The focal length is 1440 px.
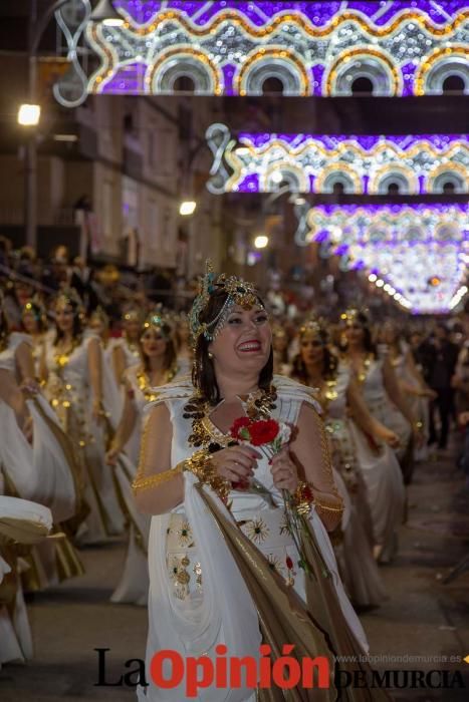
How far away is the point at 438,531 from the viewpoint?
1348 centimetres

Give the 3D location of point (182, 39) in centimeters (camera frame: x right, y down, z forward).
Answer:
(-57, -338, 1563)

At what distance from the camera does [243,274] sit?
62.5 metres

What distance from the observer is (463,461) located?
1155 centimetres

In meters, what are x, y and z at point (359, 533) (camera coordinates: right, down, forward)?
(0.85, 1.24, 9.82)

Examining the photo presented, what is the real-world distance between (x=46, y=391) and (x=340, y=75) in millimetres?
5317

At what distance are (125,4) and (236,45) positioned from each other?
1.34 meters

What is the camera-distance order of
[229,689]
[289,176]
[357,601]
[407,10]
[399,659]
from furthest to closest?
1. [289,176]
2. [407,10]
3. [357,601]
4. [399,659]
5. [229,689]

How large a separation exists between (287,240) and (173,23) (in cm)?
6230

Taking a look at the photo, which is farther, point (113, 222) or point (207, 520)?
point (113, 222)

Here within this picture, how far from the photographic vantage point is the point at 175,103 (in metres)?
47.2

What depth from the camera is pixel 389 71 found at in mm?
15836

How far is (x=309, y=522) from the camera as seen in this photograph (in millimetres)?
5098

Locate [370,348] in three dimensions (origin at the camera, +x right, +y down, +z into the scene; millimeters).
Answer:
(1145, -21, 12188)

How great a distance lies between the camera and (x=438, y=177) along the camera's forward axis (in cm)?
2370

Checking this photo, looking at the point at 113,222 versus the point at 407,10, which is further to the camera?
the point at 113,222

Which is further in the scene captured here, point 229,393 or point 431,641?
point 431,641

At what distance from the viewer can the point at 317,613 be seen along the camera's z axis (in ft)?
16.4

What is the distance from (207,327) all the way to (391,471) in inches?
246

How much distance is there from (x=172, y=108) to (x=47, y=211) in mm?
12537

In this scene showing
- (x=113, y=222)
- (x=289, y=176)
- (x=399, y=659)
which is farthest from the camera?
(x=113, y=222)

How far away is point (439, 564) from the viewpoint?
11.4 m

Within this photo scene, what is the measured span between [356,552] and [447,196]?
27.1 meters
